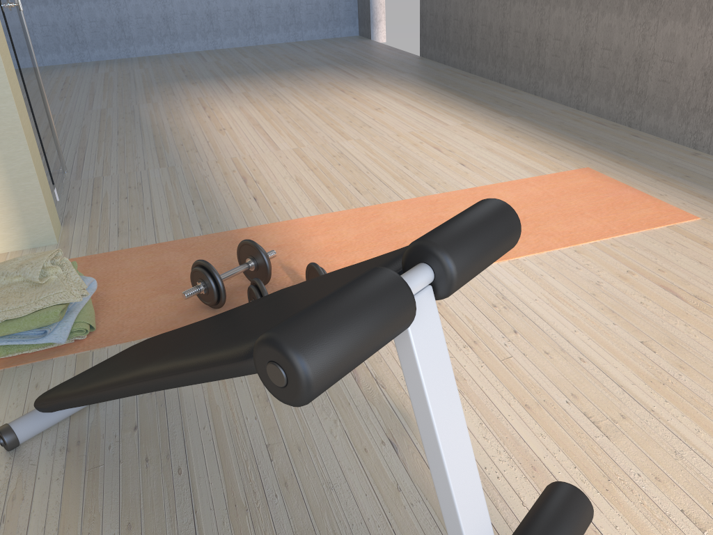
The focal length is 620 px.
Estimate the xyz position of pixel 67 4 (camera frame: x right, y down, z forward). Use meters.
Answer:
(-3.15, -2.87, 6.73)

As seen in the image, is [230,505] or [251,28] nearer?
[230,505]

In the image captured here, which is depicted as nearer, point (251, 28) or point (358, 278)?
point (358, 278)

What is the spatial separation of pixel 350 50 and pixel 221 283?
216 inches

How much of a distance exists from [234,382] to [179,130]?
9.40 ft

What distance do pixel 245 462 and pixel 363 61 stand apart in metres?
5.37

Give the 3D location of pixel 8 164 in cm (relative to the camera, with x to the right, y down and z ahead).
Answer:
(-137, -41, 243)

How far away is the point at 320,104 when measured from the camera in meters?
4.65

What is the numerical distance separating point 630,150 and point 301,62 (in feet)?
12.8

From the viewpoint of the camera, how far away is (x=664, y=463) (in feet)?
4.58

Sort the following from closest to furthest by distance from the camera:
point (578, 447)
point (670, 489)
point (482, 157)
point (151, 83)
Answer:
point (670, 489) → point (578, 447) → point (482, 157) → point (151, 83)

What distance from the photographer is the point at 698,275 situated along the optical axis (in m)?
2.13

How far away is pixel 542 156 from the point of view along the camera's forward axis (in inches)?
131

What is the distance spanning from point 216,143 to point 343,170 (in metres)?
1.01

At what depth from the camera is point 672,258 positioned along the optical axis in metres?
2.25

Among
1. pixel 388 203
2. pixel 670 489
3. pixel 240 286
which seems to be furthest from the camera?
pixel 388 203

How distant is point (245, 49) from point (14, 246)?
5.32m

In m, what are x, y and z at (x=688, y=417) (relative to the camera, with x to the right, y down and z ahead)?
(0.82, 0.37, 1.52)

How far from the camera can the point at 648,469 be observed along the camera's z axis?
4.54ft

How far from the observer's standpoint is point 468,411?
5.18 ft

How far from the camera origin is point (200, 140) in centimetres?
393

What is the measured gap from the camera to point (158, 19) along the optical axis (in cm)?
708

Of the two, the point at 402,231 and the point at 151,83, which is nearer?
the point at 402,231
